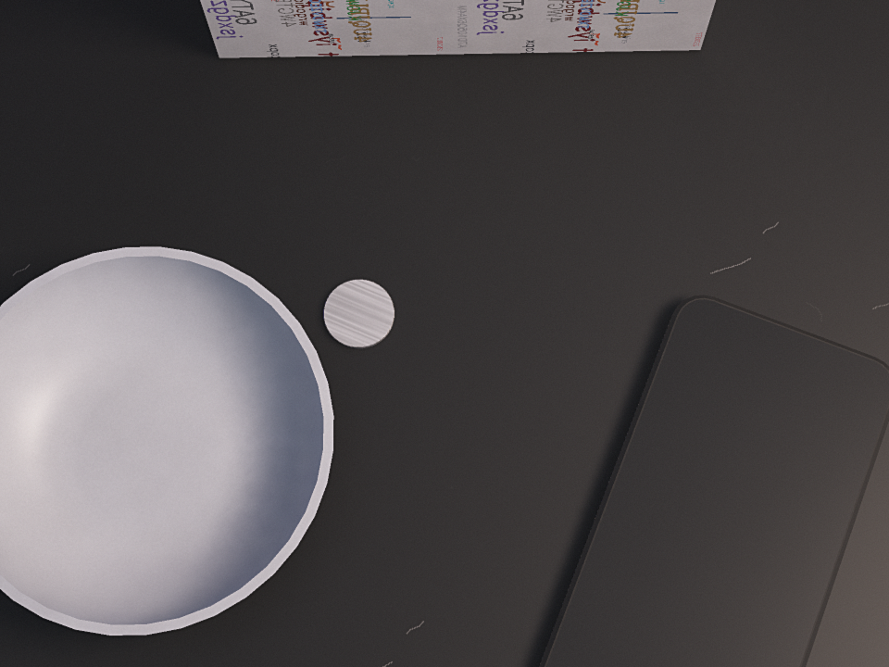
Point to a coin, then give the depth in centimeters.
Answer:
(358, 314), 54.1 centimeters

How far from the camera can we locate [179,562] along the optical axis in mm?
516

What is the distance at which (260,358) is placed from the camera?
528mm

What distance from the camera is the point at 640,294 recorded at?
21.41 inches

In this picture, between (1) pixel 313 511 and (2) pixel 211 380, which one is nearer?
(1) pixel 313 511

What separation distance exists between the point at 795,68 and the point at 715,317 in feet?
0.310

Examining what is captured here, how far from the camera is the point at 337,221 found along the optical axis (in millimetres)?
552

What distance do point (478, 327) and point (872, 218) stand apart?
133mm

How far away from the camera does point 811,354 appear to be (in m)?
0.529

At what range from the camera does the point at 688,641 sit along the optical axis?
50.6 centimetres

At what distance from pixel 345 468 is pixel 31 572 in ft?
0.328

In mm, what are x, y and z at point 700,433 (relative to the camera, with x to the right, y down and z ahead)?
(79, 31, 523)

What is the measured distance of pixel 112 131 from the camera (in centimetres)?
56.1

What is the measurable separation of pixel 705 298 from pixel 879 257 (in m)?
0.060

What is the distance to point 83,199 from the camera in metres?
0.555

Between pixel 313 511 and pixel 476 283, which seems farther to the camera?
pixel 476 283

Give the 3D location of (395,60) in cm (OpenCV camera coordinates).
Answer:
(-1.6, -9.1, 56.7)
